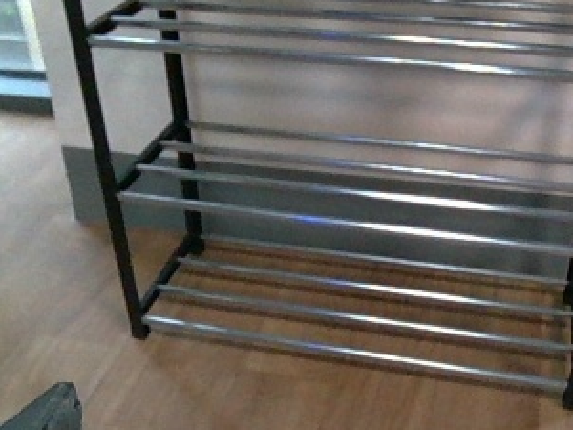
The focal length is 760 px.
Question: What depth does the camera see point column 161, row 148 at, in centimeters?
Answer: 95.0

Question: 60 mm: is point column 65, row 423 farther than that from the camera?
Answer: Yes

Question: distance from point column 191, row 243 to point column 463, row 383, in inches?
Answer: 16.1

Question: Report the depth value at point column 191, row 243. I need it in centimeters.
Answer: 102.1

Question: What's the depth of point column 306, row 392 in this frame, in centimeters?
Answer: 81.1

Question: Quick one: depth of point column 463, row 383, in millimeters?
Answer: 802

